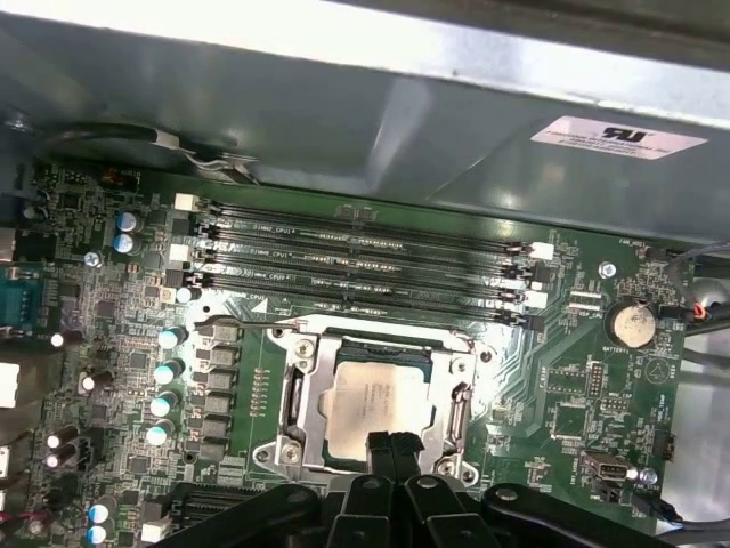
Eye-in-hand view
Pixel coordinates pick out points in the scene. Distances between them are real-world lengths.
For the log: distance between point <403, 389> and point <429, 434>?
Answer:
roughly 0.023m
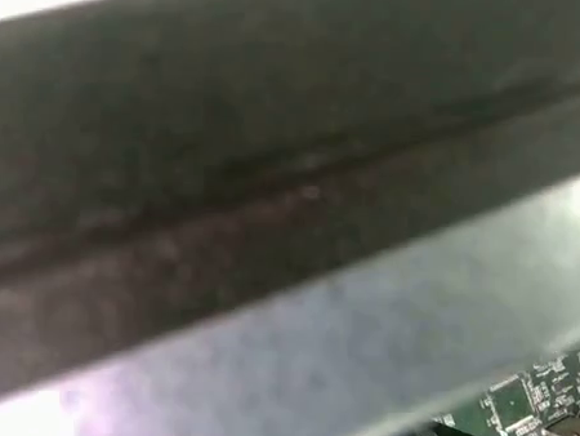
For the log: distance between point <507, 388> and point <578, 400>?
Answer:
roughly 0.031m
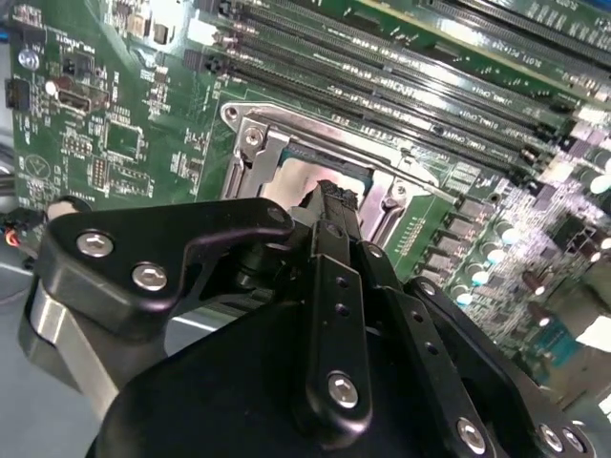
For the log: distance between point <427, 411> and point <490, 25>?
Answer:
roughly 0.131m
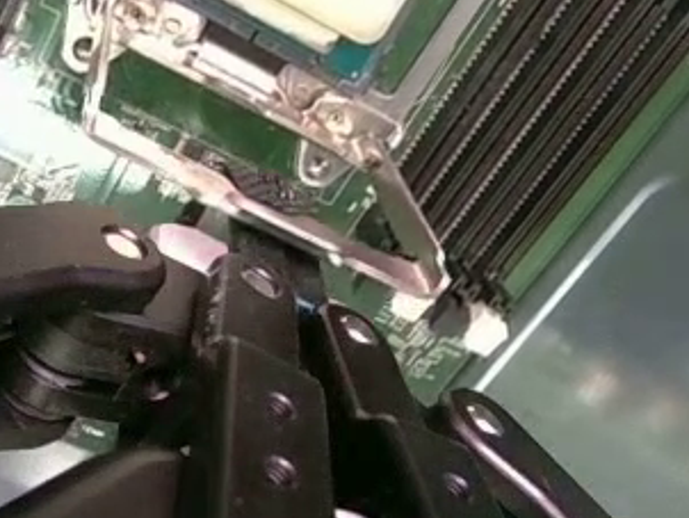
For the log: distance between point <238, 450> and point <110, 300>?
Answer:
roughly 0.031m
